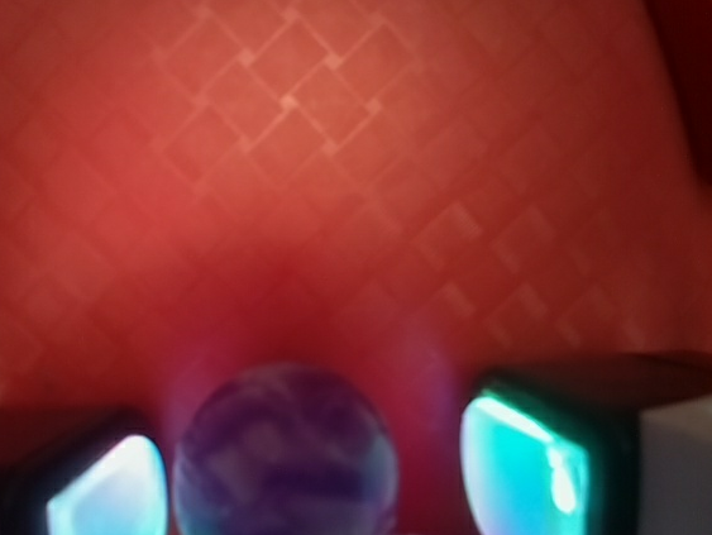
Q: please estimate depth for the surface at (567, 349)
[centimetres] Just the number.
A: 6.7
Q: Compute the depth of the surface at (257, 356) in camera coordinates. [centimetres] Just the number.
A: 5.9
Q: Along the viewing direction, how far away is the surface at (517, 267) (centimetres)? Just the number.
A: 6.4
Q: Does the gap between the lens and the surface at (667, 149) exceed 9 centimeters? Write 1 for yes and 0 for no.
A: 0
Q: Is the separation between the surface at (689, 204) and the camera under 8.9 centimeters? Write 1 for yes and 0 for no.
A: 1
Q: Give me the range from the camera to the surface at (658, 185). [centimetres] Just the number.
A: 6.7
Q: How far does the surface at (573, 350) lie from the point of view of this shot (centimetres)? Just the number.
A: 6.7
